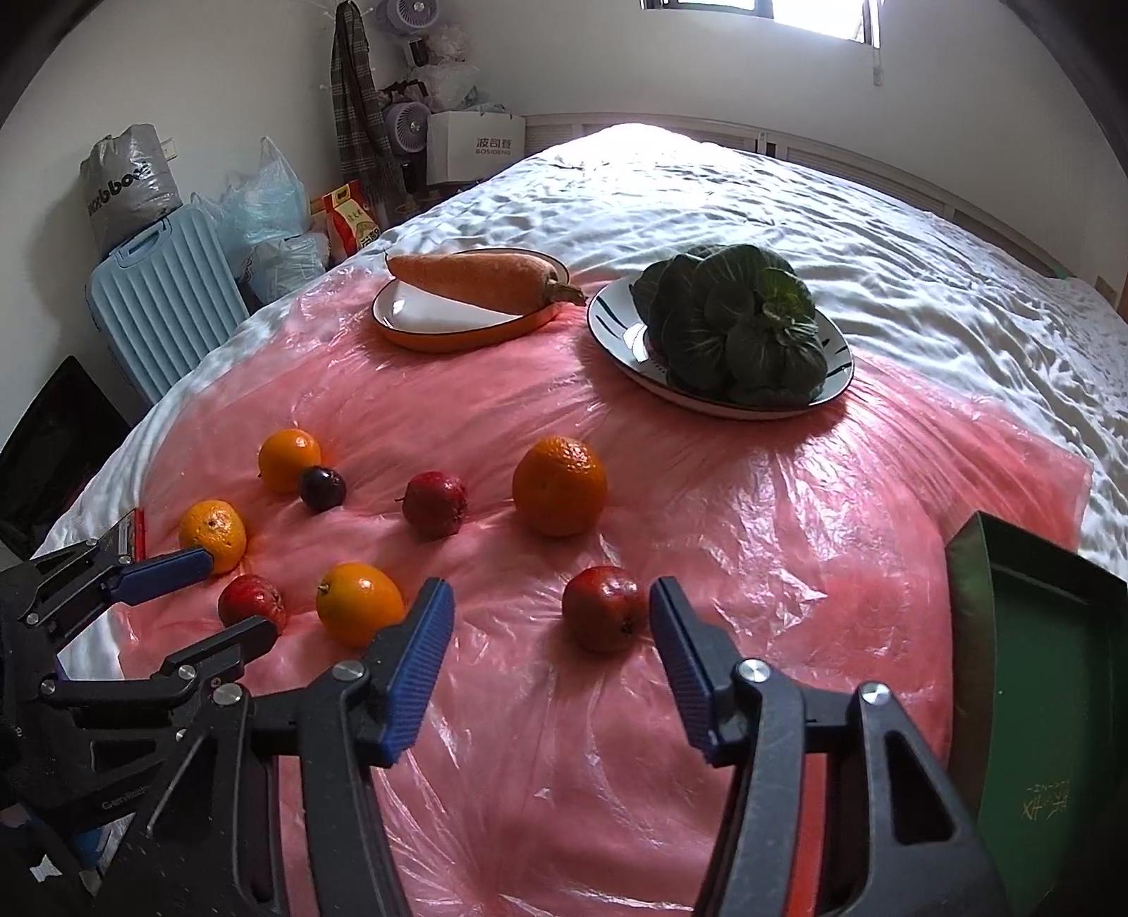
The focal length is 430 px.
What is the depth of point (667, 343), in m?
0.240
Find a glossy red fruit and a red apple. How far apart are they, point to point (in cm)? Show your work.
Glossy red fruit: pixel (605, 603), depth ≈ 14.6 cm
Red apple: pixel (248, 597), depth ≈ 15.9 cm
Difference across the image ≈ 15.9 cm
Depth difference = 15.9 - 14.6 = 1.3 cm
Total distance = sqrt(difference across the image^2 + depth difference^2) = sqrt(15.9^2 + 1.3^2) = 16.0 cm
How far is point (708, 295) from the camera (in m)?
0.217
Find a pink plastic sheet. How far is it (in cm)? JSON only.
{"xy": [550, 788], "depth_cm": 11.4}
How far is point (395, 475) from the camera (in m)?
0.226
